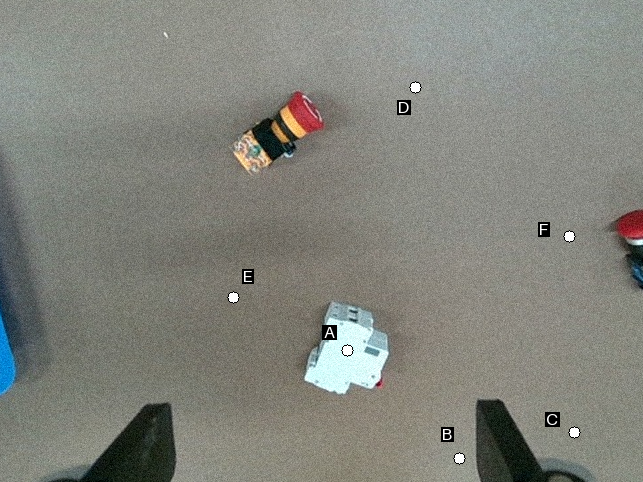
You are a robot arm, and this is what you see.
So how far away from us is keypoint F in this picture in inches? 18.5 inches
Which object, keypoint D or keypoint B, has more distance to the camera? Keypoint B
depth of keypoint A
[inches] 19.3 inches
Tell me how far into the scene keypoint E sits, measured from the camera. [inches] 20.5 inches
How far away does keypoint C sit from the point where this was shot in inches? 21.2 inches
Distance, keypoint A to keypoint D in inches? 9.8 inches
